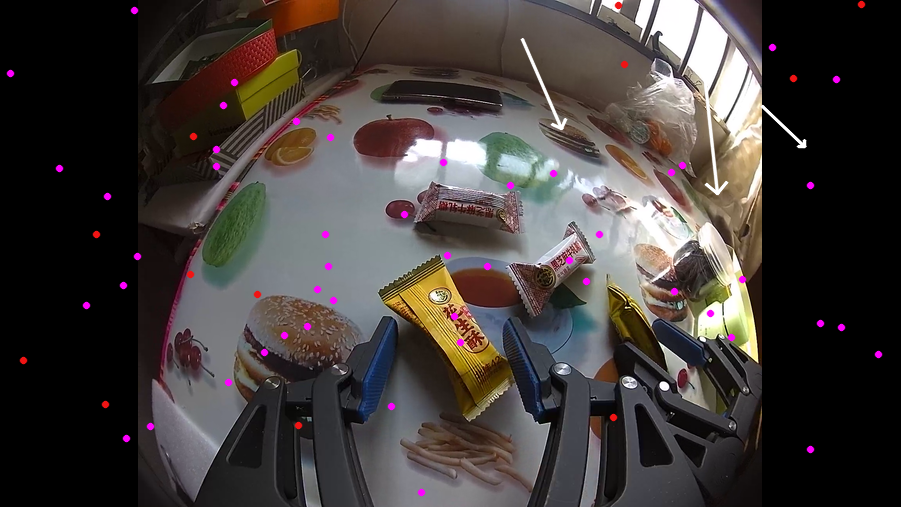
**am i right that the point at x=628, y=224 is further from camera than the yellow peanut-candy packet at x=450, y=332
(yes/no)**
Yes.

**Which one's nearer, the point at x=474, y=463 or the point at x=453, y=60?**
The point at x=474, y=463.

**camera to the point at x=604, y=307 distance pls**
144 mm.

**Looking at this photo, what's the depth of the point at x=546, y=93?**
350 mm.

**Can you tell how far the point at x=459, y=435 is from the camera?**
102 mm.

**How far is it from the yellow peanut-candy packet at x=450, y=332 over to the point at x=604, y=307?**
117 mm.

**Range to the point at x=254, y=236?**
143 mm.

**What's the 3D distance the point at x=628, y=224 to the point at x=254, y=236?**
339 mm.

